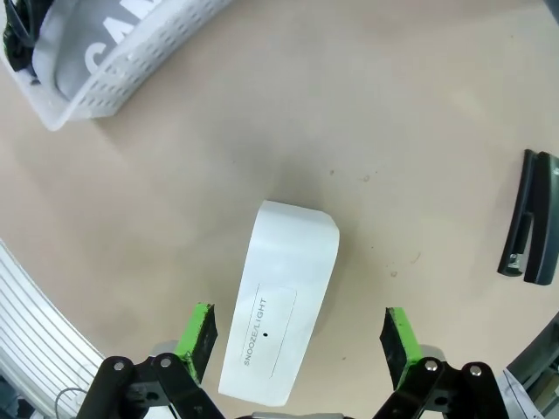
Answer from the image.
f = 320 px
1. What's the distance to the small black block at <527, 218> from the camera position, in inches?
The camera is 8.0 in from the small black block at <527, 218>.
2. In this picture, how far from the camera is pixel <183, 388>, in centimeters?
8.2 cm from the camera.
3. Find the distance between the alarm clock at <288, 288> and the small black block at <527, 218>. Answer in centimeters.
~20.7 cm
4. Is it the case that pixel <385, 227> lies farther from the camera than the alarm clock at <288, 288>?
yes
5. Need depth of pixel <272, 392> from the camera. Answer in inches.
That's 7.1 in.
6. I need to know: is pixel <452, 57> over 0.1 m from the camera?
yes
